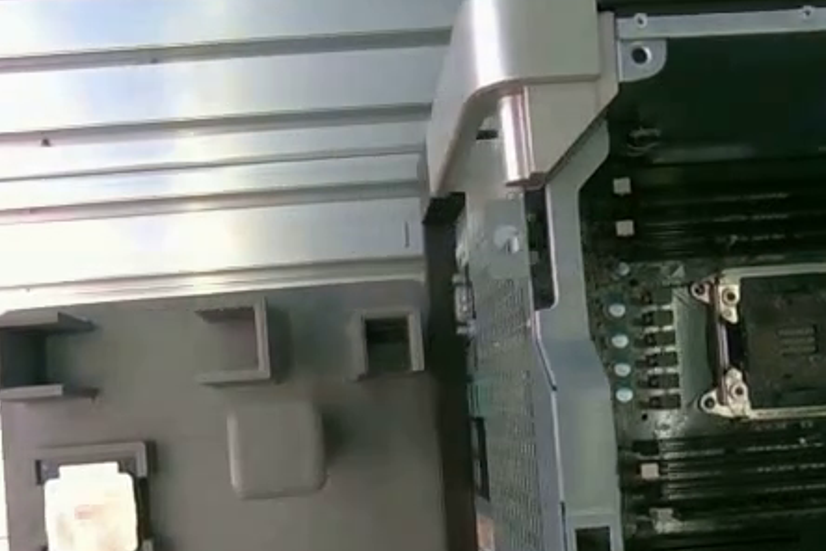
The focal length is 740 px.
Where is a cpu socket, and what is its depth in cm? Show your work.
Location: (808, 343)
Endpoints: (798, 264), (809, 416)
Size in the image = sqrt((809 - 798)^2 + (416 - 264)^2) = 152 px
Physical size ≈ 7.5 cm
Distance = focal length * physical size / size in the image = 740 * 7.5 / 152 = 36.5 cm
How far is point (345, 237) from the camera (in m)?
0.376
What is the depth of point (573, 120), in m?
0.214
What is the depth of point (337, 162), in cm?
37.8
